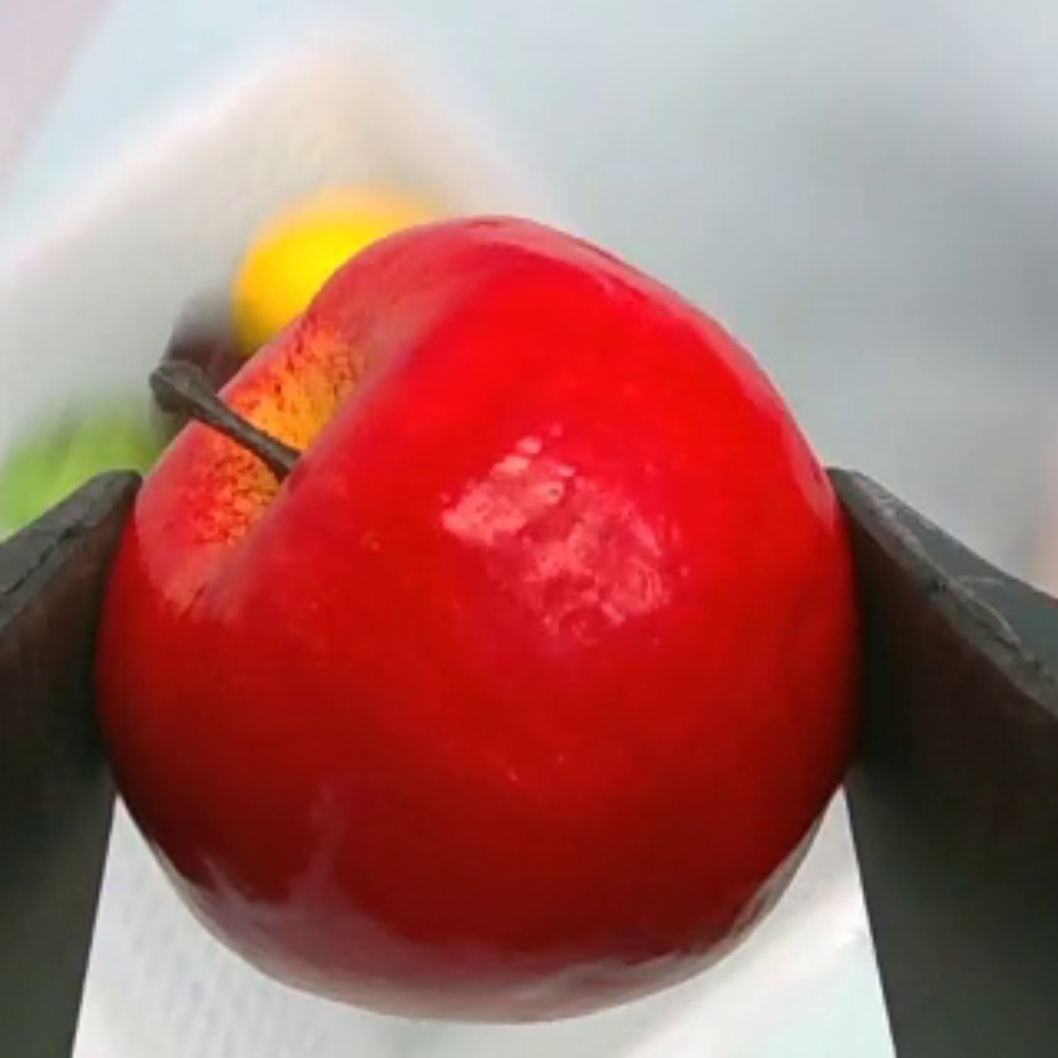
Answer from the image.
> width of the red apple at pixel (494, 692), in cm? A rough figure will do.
approx. 7 centimetres
